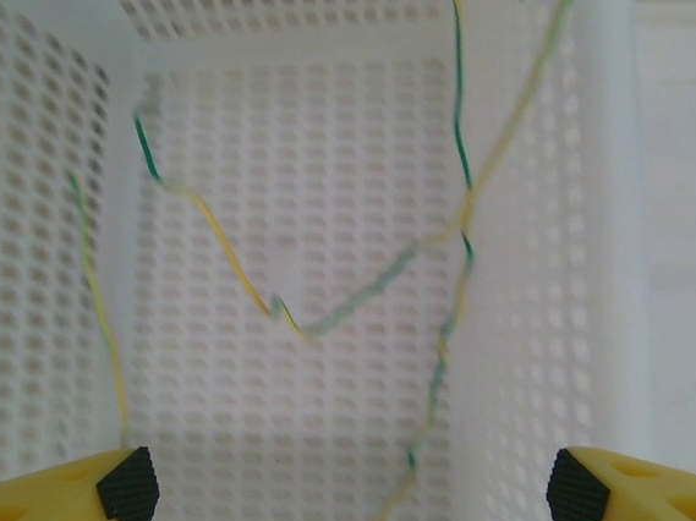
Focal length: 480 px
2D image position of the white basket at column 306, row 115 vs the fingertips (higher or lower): higher
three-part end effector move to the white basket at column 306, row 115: 0.9 inches left; 1.8 inches up; 8.2 inches forward
